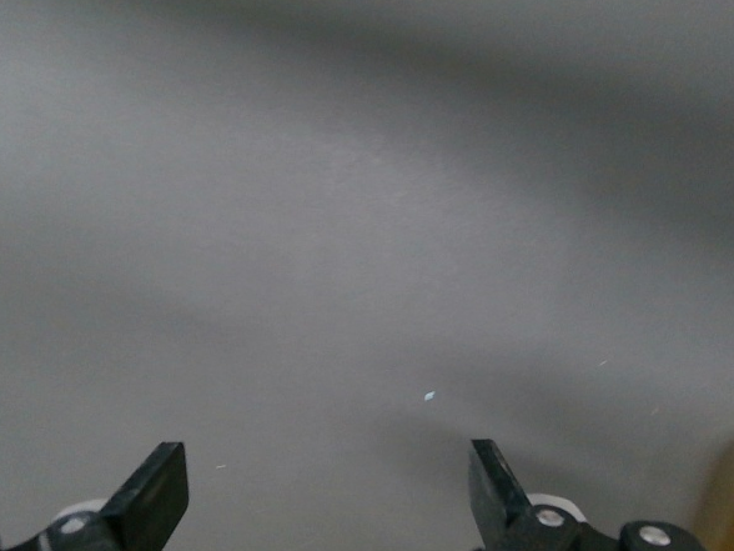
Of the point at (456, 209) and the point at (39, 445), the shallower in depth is the point at (456, 209).
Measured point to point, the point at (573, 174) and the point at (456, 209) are 95 millimeters apart.
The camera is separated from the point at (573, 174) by 388 millimeters.
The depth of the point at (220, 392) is 461 millimeters.
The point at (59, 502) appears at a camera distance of 507 millimeters.
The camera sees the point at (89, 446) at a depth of 496 millimeters.
